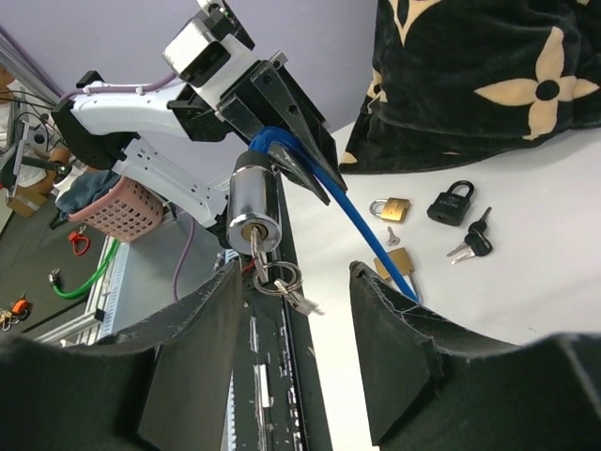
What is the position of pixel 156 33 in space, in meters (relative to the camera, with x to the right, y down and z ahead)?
(-0.296, -0.398, 0.748)

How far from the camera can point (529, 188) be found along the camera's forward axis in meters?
0.59

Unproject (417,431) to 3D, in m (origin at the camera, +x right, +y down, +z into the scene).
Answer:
(0.023, 0.041, 0.073)

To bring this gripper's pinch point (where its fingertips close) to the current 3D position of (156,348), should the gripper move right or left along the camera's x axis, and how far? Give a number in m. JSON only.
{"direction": "left", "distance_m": 0.023}

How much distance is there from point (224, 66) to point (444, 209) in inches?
17.41

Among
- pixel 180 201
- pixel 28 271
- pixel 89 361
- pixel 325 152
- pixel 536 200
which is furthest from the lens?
pixel 28 271

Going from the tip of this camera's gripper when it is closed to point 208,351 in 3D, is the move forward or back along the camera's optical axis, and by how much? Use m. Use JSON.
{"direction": "back", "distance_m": 0.059}

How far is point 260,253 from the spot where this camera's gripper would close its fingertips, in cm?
2.1

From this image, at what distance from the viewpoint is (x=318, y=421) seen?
0.55 metres

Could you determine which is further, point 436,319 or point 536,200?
point 536,200

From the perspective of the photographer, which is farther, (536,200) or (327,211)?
(327,211)

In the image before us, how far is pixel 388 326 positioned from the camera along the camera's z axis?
0.09 meters

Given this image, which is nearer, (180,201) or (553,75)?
(553,75)

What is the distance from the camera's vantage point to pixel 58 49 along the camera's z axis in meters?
0.74

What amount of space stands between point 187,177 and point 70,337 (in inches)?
24.03

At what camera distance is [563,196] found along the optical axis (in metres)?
0.55

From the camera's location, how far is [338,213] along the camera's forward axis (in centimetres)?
75.4

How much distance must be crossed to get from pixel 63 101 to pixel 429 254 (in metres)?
0.60

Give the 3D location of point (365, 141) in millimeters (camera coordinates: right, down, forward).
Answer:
(145, -188, 810)

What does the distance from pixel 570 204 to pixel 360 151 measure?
0.41m

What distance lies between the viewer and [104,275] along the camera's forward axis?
1041mm

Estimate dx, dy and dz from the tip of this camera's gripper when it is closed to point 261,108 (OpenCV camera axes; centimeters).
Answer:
(-3.2, -12.0, 17.1)

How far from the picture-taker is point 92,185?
100.9 centimetres

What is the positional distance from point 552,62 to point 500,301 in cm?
34.4

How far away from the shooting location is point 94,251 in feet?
3.82

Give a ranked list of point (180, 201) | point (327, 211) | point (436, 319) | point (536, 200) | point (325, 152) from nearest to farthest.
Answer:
point (436, 319)
point (325, 152)
point (536, 200)
point (180, 201)
point (327, 211)

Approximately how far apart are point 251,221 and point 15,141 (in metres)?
0.90
